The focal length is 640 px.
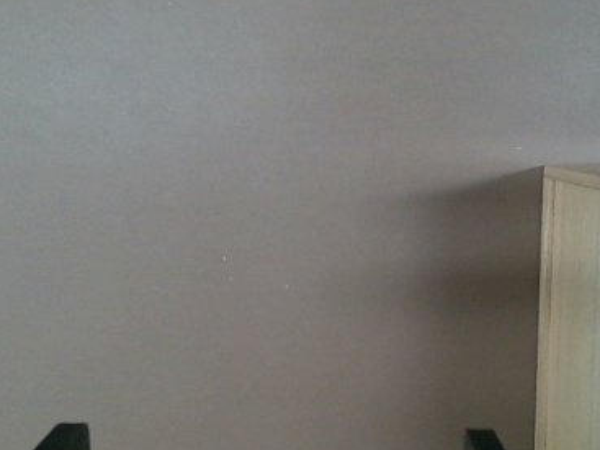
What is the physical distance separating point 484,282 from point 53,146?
0.436 m

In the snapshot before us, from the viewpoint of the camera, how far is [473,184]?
0.602 m

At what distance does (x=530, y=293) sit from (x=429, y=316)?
102mm

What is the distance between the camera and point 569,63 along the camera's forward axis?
1.909 ft

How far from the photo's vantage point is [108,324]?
63.5cm

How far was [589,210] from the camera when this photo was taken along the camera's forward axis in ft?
1.642

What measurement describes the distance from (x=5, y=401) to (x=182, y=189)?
28.7 centimetres

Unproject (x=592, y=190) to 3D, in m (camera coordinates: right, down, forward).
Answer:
(0.231, -0.027, 0.492)

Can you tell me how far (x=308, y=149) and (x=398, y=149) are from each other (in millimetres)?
85

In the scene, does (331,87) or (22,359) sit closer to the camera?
(331,87)

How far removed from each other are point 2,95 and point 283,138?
10.56 inches

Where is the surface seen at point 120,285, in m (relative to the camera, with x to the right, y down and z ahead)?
(-0.177, 0.060, 0.628)

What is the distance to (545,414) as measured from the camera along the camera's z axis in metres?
0.619

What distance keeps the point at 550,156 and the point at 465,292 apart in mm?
153

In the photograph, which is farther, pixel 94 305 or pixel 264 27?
pixel 94 305

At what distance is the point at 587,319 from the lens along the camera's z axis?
1.671 feet

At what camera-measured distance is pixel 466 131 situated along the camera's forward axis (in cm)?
59.5

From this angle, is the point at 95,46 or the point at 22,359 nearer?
the point at 95,46

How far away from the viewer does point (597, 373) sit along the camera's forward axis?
0.489 metres

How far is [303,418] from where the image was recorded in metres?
0.643

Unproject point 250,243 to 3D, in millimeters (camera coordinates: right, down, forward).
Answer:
(-47, 17, 618)
